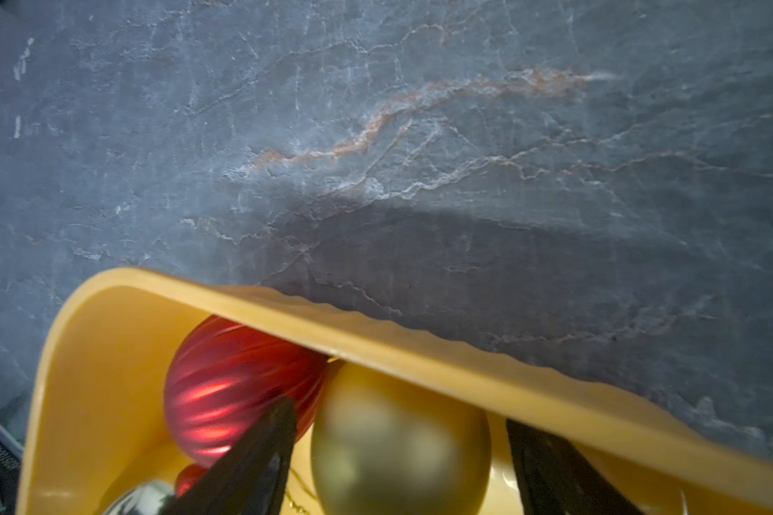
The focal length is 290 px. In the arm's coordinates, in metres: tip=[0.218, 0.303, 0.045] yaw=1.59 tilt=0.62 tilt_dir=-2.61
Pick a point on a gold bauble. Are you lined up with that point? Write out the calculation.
Gold bauble: at (399, 449)
Where the gripper would land if it went straight down: (401, 416)
Gap right in the image ≈ 0.004 m
Gap up in the image ≈ -0.001 m
Image right, in the arm's axes = (cos(yaw), sin(yaw)) = (cos(1.59), sin(1.59)) = (-0.019, 1.000)
Image up, in the arm's axes = (-sin(yaw), cos(yaw)) = (-1.000, -0.019)
Move = gap right × image right + gap up × image up = 0.004 × (-0.019, 1.000) + (-0.001) × (-1.000, -0.019) = (0.001, 0.004) m
Goal = tip + move = (0.218, 0.303) + (0.001, 0.004) = (0.219, 0.307) m
Length of the move = √(0.001² + 0.004²) = 0.004 m
Lined up (within 0.02 m)? 0.004 < 0.02, so yes
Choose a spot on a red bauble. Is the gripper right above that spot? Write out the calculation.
Red bauble: at (233, 385)
Where the gripper would land if it went straight down: (401, 416)
Gap right in the image ≈ -0.050 m
Gap up in the image ≈ 0.010 m
Image right, in the arm's axes = (cos(yaw), sin(yaw)) = (cos(1.59), sin(1.59)) = (-0.019, 1.000)
Image up, in the arm's axes = (-sin(yaw), cos(yaw)) = (-1.000, -0.019)
Move = gap right × image right + gap up × image up = -0.050 × (-0.019, 1.000) + 0.010 × (-1.000, -0.019) = (-0.009, -0.050) m
Goal = tip + move = (0.218, 0.303) + (-0.009, -0.050) = (0.209, 0.253) m
Length of the move = √((-0.009)² + (-0.050)²) = 0.051 m
Lined up (within 0.02 m)? 0.051 ≥ 0.02, so no
